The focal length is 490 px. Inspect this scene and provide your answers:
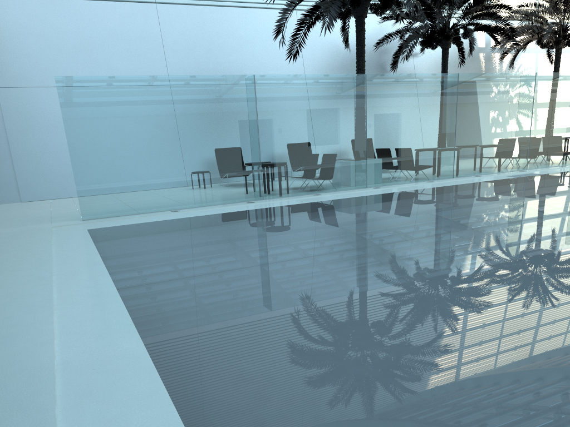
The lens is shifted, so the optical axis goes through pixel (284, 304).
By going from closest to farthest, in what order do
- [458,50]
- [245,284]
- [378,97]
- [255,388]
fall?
[255,388] → [245,284] → [378,97] → [458,50]

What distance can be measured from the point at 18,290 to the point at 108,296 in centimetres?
106

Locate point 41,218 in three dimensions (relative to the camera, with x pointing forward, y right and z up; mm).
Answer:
(10519, -5278, 1855)

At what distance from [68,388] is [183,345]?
835 millimetres

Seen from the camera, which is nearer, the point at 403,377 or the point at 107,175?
the point at 403,377

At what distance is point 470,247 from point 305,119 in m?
6.69

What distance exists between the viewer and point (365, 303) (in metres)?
4.07

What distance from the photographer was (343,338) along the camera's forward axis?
339 centimetres

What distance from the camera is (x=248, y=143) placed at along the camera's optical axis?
422 inches

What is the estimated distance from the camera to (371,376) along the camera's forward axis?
284 cm

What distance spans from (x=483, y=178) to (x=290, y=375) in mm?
12047

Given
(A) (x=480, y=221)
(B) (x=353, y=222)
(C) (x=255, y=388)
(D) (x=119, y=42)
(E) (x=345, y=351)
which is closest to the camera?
(C) (x=255, y=388)

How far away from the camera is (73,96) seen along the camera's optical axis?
9.09m

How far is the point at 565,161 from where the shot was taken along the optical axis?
15056 mm

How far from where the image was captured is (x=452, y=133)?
13.0 meters

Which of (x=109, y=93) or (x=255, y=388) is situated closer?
(x=255, y=388)

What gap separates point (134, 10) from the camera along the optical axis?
15.3m

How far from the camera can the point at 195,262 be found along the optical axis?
586cm

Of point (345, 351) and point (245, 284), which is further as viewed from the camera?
point (245, 284)

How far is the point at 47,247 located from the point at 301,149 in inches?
248

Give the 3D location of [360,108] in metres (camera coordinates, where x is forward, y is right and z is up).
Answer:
(11.64, 1.82, 4.68)

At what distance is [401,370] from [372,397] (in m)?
0.38

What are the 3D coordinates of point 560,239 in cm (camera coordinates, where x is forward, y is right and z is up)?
(586, 332, 78)
